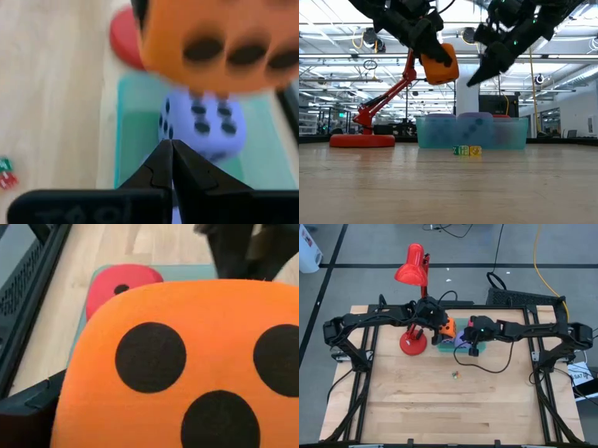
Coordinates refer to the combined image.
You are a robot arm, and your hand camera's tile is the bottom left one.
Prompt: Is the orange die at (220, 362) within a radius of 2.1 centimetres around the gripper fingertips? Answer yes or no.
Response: No.

